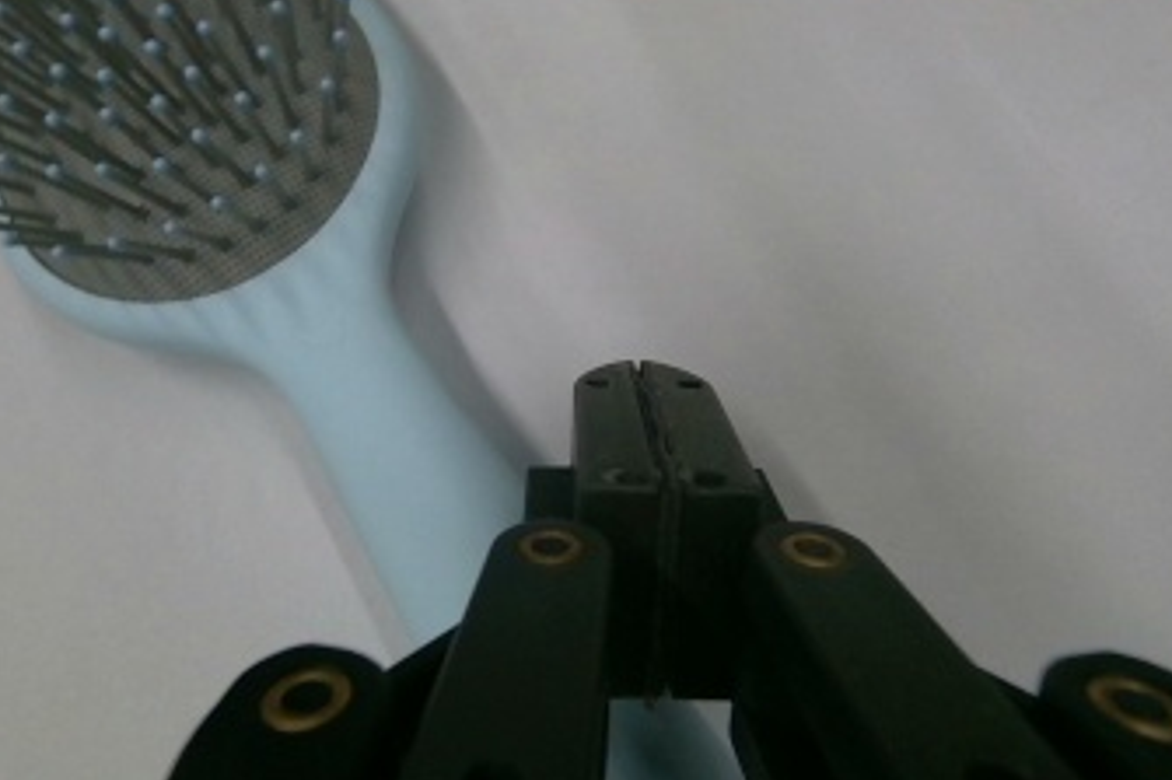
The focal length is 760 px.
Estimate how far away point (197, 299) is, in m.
0.097
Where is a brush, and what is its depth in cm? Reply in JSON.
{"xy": [145, 99], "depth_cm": 9.8}
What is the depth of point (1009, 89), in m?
0.142
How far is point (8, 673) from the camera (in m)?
0.116
